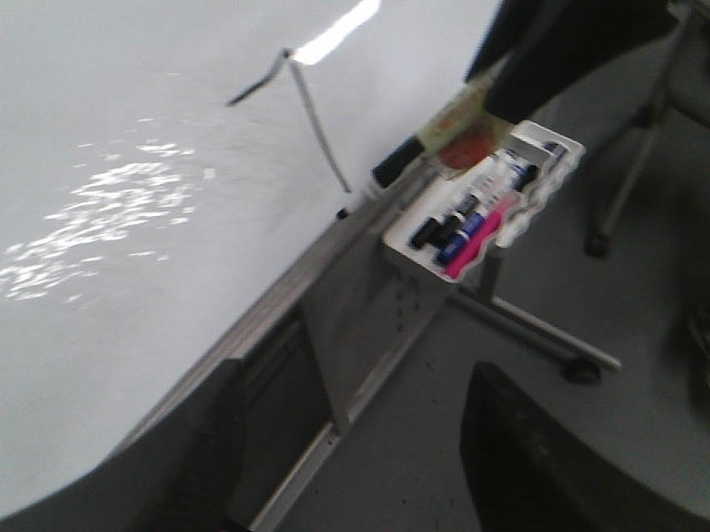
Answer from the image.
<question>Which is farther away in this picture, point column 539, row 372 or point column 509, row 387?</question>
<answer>point column 539, row 372</answer>
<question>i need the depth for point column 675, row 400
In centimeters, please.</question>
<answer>111.0</answer>
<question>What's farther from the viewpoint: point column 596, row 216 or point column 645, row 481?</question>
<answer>point column 596, row 216</answer>
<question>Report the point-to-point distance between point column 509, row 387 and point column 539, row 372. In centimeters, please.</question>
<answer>113.9</answer>
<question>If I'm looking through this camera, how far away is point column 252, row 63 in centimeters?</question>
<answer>31.1</answer>
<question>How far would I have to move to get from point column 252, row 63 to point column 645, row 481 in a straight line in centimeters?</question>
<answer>107.4</answer>
